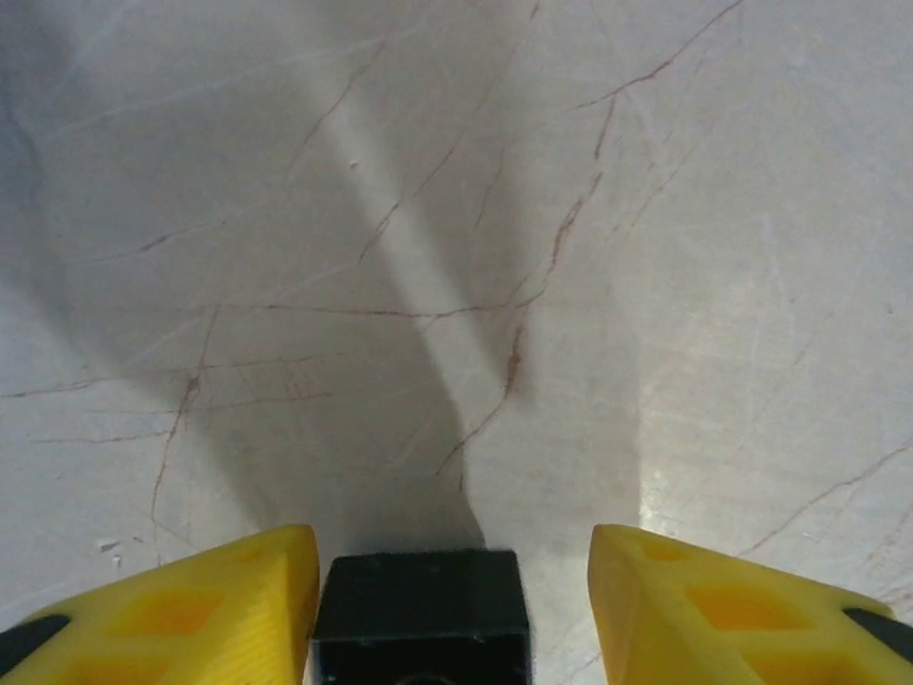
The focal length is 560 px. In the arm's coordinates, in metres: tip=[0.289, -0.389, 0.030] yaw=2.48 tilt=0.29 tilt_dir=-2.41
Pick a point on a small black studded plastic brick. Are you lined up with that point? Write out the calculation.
Small black studded plastic brick: at (421, 615)
Going straight down, the gripper lands at: (453, 556)
Error right in the image ≈ -0.006 m
Error up in the image ≈ -0.001 m
Image right, in the arm's axes = (cos(yaw), sin(yaw)) = (cos(2.48), sin(2.48)) = (-0.789, 0.614)
Image up, in the arm's axes = (-sin(yaw), cos(yaw)) = (-0.614, -0.789)
Move = error right × image right + error up × image up = -0.006 × (-0.789, 0.614) + (-0.001) × (-0.614, -0.789) = (0.005, -0.003) m
Target = tip + move = (0.289, -0.389) + (0.005, -0.003) = (0.294, -0.392) m
Distance to move = √(0.005² + (-0.003)²) = 0.006 m
Lined up (within 0.02 m)? 0.006 < 0.02, so yes
